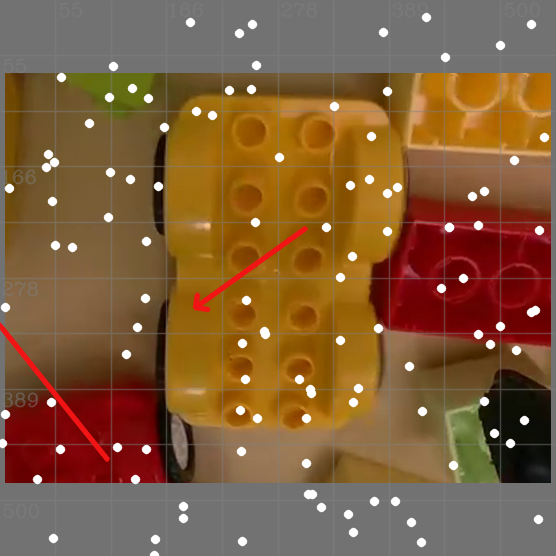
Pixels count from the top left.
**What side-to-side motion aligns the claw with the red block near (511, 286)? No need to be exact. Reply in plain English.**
76 millimeters right.

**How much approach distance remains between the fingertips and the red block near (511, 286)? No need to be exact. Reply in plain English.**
Looks like 46 millimeters.

